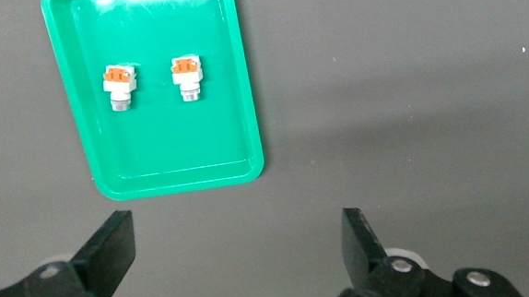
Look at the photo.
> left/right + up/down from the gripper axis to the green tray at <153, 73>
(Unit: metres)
It's 0.151 metres to the left and 0.067 metres up.
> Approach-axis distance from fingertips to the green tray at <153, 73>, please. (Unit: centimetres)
About 37.3 centimetres.
